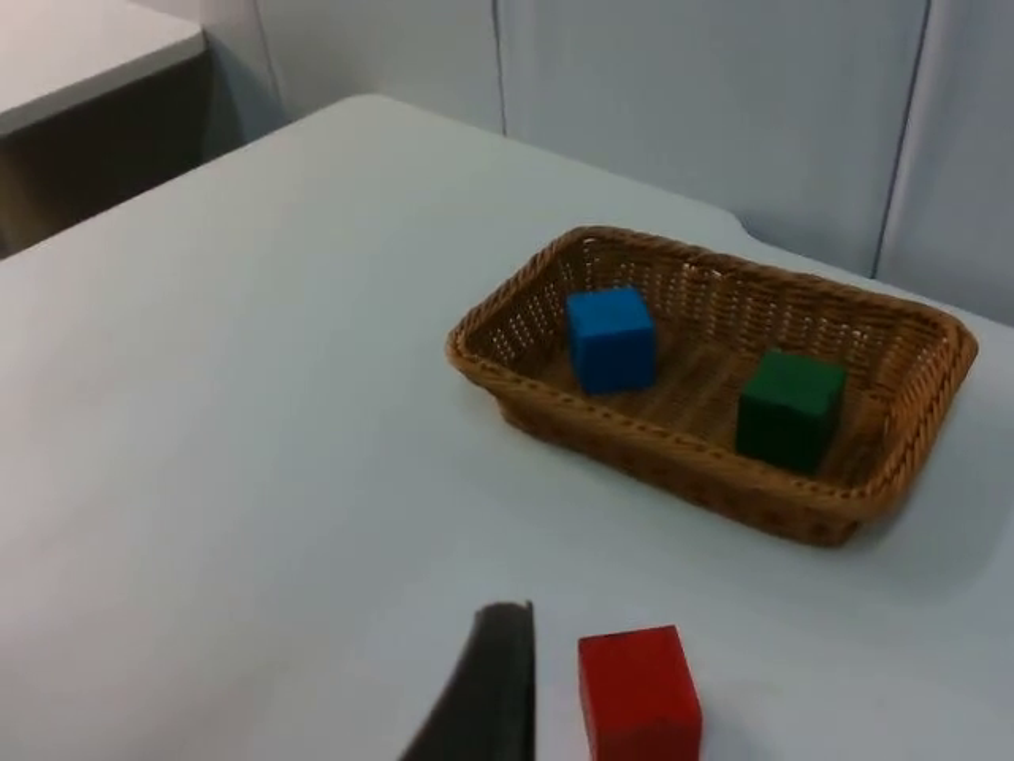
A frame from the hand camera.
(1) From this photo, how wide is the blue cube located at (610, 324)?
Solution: approx. 5.5 cm
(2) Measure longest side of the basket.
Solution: approx. 29.5 cm
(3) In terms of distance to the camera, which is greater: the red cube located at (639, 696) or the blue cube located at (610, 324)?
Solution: the blue cube
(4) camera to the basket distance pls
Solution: approx. 68.4 cm
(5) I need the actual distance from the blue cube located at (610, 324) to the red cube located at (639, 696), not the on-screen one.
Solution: approx. 27.0 cm
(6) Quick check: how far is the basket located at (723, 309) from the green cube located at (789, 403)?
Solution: approx. 14.0 cm
